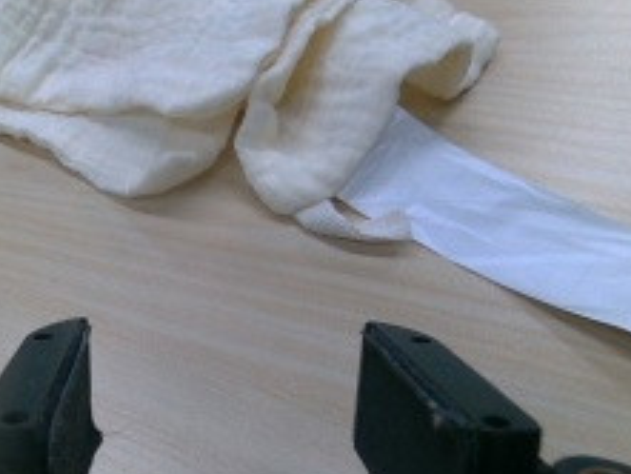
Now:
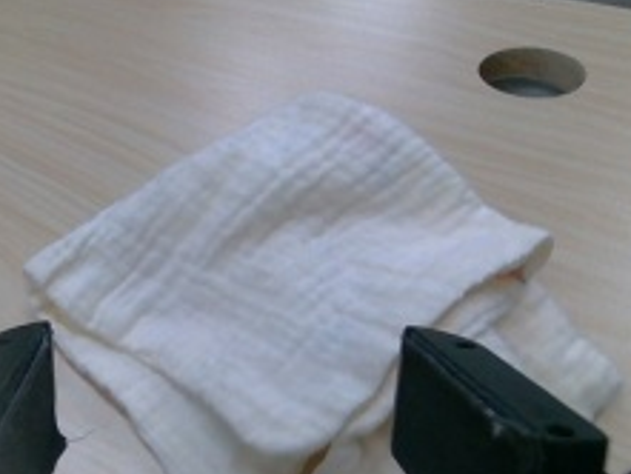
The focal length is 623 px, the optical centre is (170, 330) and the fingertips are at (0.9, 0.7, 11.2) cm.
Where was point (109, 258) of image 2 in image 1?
[6, 24]
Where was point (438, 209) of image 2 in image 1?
out of view
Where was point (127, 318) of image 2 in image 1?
[33, 77]
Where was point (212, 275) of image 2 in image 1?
[110, 18]
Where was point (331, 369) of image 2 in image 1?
[236, 40]
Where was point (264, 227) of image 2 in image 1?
out of view
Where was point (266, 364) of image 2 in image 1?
[174, 56]
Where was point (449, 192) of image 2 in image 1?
out of view
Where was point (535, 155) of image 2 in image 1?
out of view
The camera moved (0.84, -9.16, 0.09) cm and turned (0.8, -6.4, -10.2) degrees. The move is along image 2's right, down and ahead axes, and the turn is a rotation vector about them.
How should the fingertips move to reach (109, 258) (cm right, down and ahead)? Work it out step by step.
Match in image 1: (6, 24)
Lens distortion: small
Corrected for the turn = (6, 24) rotated by (-0.8, 6.4, 10.2) degrees = (133, 23)
Shift in y = 23 − 258 = -235 px
Pixels from centre = 23 − 330 = -307 px
Depth = (focal length × move down − pixels from centre × move ahead) / shift = (623 × (-9.16) − (-307) × 0.09) / (-235) = (-5706.68 − (-27.63)) / (-235) = -5679.05 / (-235) = 24.2 cm
Right of the camera = (x − centre x) × depth / focal length = (109 − 170) × 24.2 / 623 = -2.4 cm
Down from the camera = (y − centre y) × depth / focal length = (258 − 330) × 24.2 / 623 = -2.8 cm
Offset = (right, down, depth) − fingertips = (-2.4, -2.8, 24.2) − (0.9, 0.7, 11.2) = (-3.3, -3.5, 13.0) cm
Would the fingertips close on that exact spot? no
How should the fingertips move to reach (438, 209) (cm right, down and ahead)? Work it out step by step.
Match in image 1: out of view, so can't triangulate
Depth by eye ≈ 21.9 cm
Right of the camera = (x − centre x) × depth / focal length = (438 − 170) × 21.9 / 623 = 9.4 cm
Down from the camera = (y − centre y) × depth / focal length = (209 − 330) × 21.9 / 623 = -4.3 cm
Offset = (right, down, depth) − fingertips = (9.4, -4.3, 21.9) − (0.9, 0.7, 11.2) = (8.5, -5.0, 10.7) cm
Would the fingertips close on that exact spot? no
